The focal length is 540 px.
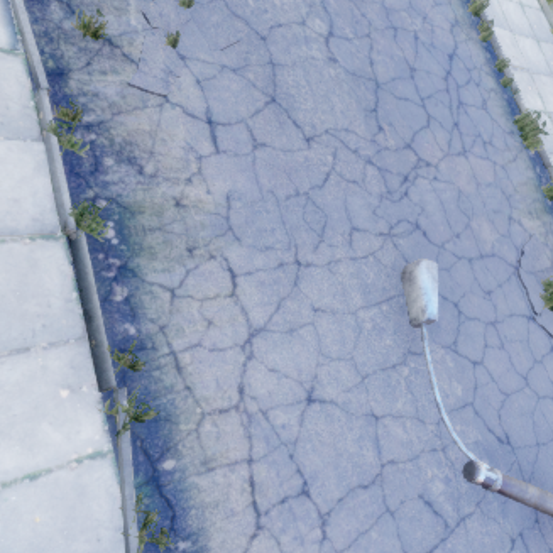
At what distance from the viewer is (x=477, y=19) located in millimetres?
10893

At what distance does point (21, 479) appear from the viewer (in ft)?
14.5

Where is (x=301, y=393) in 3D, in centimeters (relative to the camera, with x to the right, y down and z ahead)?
(30, 127, 589)

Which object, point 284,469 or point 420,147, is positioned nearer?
point 284,469

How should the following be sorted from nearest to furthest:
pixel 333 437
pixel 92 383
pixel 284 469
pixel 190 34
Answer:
pixel 92 383 → pixel 284 469 → pixel 333 437 → pixel 190 34

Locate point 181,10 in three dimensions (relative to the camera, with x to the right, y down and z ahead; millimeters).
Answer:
(-1158, -3353, 6918)

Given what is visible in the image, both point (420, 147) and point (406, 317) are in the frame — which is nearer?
point (406, 317)

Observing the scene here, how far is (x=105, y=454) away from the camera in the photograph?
4.78m

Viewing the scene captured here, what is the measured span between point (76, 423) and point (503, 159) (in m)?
8.27

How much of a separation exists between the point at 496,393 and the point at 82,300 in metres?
5.56

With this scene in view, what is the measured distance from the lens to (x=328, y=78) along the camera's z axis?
789cm

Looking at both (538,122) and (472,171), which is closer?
(472,171)

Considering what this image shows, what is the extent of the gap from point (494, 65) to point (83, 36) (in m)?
8.16

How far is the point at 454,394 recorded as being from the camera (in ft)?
22.9

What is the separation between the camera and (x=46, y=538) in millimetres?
4381

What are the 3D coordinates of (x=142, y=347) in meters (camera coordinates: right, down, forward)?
(-1.23, 0.67, 5.24)

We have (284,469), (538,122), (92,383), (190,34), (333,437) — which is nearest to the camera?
(92,383)

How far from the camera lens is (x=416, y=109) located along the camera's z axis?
8.73 meters

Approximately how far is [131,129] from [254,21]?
2793 millimetres

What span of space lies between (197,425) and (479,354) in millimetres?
4292

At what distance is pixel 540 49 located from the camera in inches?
471

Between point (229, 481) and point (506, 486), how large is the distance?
3605 millimetres

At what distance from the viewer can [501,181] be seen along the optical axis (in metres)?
9.27
